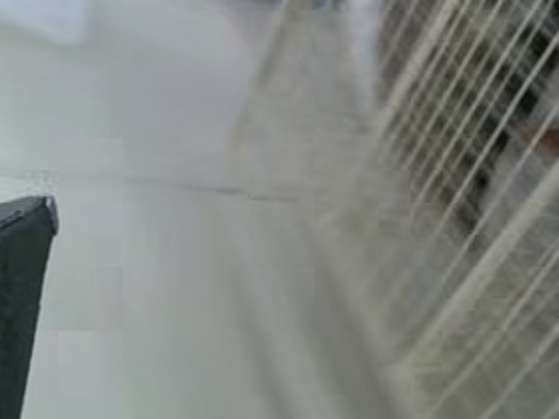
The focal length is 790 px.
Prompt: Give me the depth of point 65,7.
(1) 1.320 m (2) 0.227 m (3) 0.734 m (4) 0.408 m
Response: (4) 0.408 m

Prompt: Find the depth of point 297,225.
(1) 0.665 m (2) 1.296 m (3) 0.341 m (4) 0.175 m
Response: (3) 0.341 m

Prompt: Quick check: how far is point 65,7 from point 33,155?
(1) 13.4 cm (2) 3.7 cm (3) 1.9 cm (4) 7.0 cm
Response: (1) 13.4 cm

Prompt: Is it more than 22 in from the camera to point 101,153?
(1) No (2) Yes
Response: (1) No

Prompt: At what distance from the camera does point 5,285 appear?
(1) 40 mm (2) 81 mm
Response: (2) 81 mm

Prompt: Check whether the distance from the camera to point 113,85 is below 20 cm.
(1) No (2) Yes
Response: (1) No

